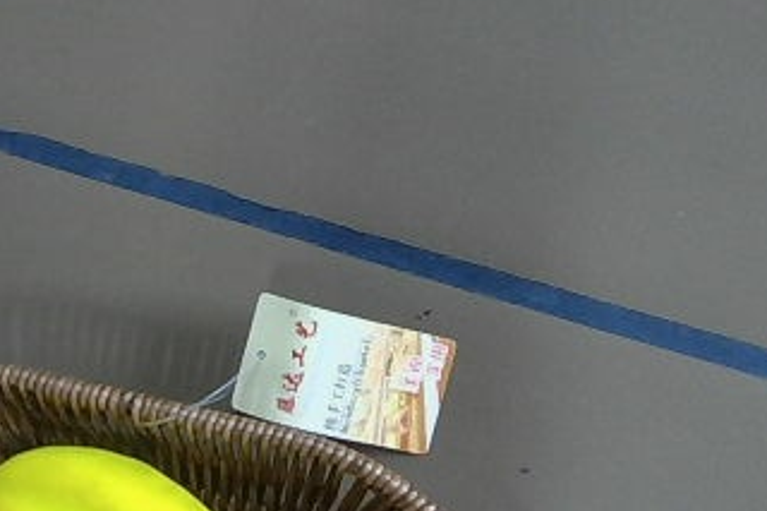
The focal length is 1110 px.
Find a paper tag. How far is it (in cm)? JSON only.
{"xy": [324, 373], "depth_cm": 38.4}
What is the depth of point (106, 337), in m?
0.414
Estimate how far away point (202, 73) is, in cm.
41.4
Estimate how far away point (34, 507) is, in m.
0.350
